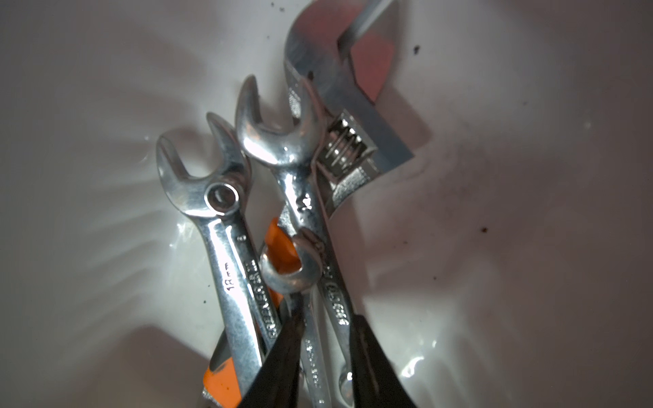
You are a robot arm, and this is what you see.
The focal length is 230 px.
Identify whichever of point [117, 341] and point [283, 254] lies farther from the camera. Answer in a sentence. It would be point [117, 341].
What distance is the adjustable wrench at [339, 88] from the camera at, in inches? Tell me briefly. Looks like 3.0 inches.
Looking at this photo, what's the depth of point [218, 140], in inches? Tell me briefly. Maybe 3.4 inches.
